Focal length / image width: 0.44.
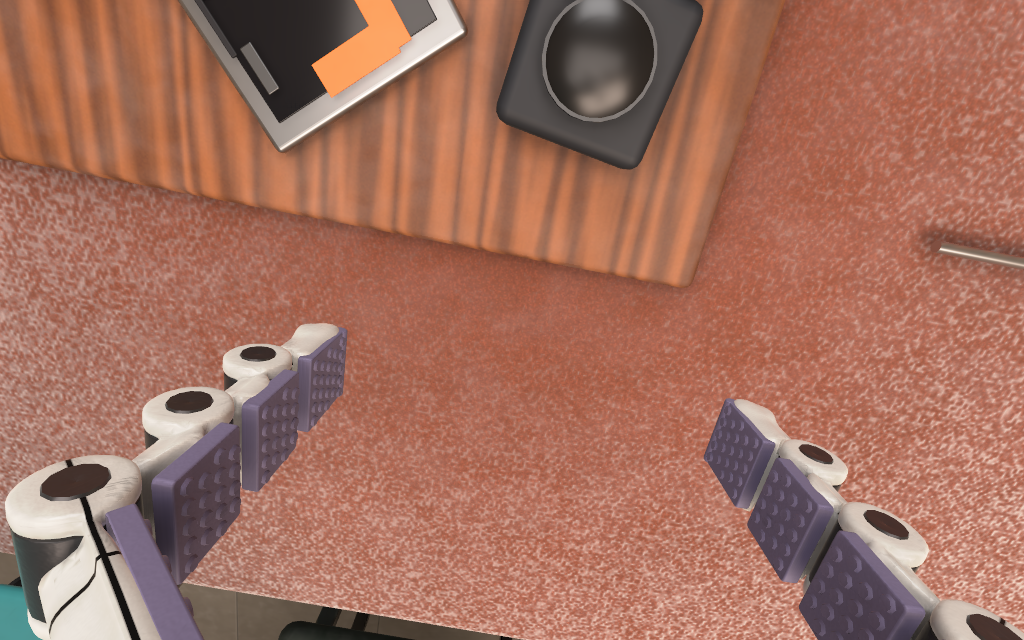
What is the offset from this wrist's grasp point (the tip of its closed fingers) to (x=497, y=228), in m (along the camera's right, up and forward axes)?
(-0.016, 0.084, 0.168)

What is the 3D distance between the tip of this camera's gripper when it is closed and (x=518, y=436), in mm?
249

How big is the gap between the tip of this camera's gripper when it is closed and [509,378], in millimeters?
222

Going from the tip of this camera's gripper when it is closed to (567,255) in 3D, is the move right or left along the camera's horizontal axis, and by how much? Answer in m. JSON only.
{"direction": "right", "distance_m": 0.031}

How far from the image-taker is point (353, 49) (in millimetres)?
273

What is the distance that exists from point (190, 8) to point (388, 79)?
4.61 inches

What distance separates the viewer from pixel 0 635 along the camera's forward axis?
41.0 centimetres

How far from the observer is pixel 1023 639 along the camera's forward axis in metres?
0.075

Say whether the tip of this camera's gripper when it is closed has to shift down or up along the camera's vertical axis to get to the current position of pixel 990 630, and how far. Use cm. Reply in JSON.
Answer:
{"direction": "down", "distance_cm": 2.6}

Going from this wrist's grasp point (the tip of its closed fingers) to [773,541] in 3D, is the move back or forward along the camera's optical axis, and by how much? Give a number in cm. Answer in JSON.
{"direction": "back", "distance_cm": 3.6}

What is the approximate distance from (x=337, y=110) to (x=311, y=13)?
0.167ft

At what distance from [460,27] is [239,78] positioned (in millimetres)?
136

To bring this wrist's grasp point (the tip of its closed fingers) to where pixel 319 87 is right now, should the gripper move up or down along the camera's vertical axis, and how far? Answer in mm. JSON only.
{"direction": "up", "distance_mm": 161}

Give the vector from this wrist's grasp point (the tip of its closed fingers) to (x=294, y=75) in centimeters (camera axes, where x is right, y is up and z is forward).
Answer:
(-13.5, 16.8, 13.2)

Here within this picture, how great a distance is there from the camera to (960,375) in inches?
13.94

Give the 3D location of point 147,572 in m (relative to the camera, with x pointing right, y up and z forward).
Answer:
(-0.046, -0.032, 0.060)

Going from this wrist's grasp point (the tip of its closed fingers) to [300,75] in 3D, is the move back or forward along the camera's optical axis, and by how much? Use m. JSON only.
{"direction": "forward", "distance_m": 0.132}

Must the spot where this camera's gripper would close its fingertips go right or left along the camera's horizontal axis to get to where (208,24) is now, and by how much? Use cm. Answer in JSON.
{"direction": "left", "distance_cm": 18.2}

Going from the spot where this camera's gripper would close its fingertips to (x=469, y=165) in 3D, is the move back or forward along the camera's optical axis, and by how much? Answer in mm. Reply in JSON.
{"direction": "forward", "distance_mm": 155}

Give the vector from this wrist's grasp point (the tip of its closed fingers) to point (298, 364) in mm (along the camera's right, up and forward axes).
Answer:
(-60, 12, -28)
